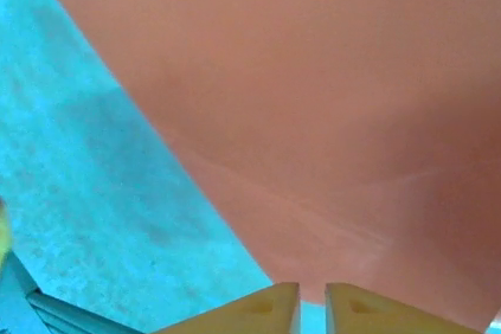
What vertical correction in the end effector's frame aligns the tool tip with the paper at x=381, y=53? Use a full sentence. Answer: For the arm to point straight at the paper at x=381, y=53, its up/down shift in the gripper's own frame is 0.041 meters up.
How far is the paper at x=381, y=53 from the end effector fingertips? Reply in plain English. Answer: Straight-line range from the fingertips to the paper at x=381, y=53: 0.057 meters.
